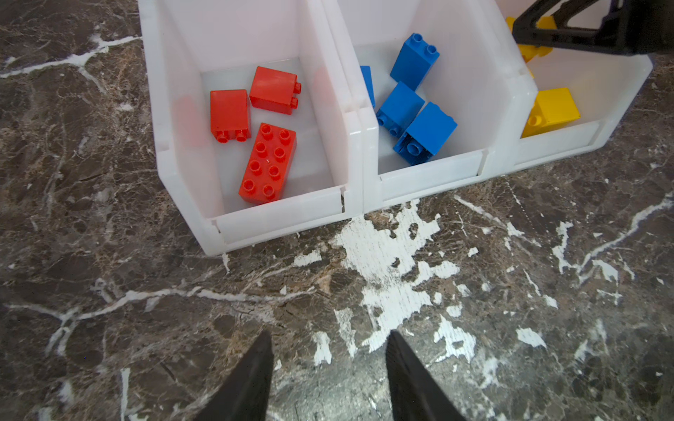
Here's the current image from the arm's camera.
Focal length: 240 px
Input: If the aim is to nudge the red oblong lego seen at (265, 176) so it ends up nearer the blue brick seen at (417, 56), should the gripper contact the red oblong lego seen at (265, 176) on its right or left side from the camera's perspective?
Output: left
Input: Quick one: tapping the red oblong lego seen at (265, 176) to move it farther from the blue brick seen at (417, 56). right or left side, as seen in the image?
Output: right
